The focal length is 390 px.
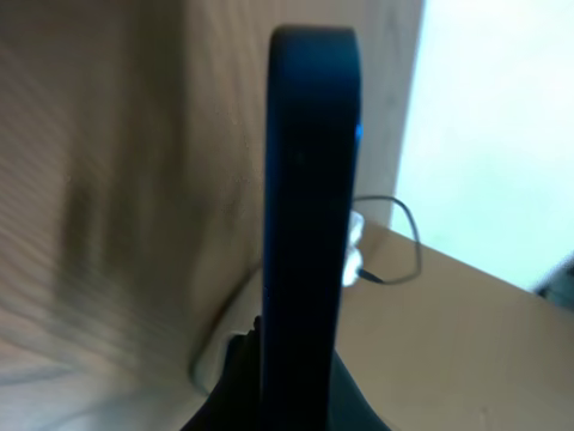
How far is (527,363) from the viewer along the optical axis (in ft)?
2.736

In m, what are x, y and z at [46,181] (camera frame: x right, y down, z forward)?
(-0.106, -0.015, 0.171)

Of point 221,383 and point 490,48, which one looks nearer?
point 221,383

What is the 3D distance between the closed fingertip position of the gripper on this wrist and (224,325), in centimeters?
32.6

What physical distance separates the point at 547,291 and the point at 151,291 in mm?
953

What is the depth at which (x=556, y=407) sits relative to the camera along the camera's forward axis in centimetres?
78.5

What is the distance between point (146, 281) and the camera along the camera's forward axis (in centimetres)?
26.3

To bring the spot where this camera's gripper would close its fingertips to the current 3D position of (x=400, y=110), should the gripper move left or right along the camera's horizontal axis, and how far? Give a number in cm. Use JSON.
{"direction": "right", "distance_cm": 17.7}

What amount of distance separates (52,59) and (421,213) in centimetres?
84.4

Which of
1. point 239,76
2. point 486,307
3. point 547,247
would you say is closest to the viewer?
point 239,76

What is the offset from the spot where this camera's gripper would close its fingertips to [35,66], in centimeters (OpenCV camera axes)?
(-9.6, -9.1, 5.2)

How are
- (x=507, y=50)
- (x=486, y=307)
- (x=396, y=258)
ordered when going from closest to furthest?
(x=507, y=50) → (x=486, y=307) → (x=396, y=258)

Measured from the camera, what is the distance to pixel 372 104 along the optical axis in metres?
0.485

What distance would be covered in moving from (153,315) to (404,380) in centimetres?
74.1

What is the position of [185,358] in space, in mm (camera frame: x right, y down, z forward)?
(-95, 134, 364)

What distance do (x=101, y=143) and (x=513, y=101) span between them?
21.38 inches

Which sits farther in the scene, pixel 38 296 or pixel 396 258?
pixel 396 258

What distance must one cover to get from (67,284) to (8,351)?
4.1cm

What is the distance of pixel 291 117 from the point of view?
0.047 metres

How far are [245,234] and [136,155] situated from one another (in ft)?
0.525

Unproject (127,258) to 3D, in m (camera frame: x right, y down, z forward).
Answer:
(-0.097, 0.026, 0.237)

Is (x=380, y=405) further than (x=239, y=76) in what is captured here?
Yes

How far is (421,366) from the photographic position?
0.869m

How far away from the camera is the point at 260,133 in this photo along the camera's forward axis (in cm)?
30.0

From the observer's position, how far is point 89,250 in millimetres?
210

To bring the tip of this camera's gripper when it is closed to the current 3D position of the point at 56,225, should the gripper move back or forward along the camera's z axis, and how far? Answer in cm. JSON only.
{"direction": "forward", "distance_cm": 9.0}

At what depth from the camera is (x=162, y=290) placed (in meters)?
0.283
